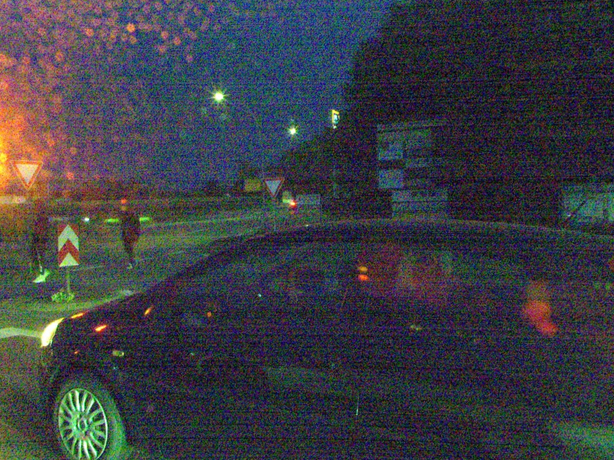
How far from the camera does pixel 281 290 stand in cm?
401

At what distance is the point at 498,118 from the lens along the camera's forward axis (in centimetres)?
2336

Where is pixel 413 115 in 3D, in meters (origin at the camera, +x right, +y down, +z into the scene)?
(4.89, -5.21, 25.91)

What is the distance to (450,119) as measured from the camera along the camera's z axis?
24949 millimetres

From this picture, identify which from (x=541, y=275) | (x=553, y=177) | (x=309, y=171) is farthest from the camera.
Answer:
(x=309, y=171)

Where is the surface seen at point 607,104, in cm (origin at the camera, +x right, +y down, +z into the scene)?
(1137, -466, 2228)

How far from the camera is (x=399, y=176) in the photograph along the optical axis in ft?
85.3

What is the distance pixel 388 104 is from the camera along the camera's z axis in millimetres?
27270

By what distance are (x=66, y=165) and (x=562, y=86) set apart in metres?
17.6

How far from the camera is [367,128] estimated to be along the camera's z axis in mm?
27720

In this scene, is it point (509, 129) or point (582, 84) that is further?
point (582, 84)

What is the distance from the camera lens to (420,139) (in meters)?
25.6

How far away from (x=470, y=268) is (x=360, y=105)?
25.3 metres

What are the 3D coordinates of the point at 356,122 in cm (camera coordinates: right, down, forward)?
(240, -520, 2705)

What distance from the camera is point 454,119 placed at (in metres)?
25.0

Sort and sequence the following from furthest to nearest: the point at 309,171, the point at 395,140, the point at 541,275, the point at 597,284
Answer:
the point at 309,171
the point at 395,140
the point at 541,275
the point at 597,284

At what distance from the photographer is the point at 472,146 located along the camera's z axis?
21.1 metres

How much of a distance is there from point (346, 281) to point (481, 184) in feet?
68.6

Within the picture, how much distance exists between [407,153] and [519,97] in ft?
27.4

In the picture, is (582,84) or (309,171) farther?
(309,171)

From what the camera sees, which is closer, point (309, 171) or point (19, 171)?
point (19, 171)

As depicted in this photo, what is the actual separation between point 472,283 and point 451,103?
24782 millimetres

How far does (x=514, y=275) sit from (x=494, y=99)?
22.9 meters
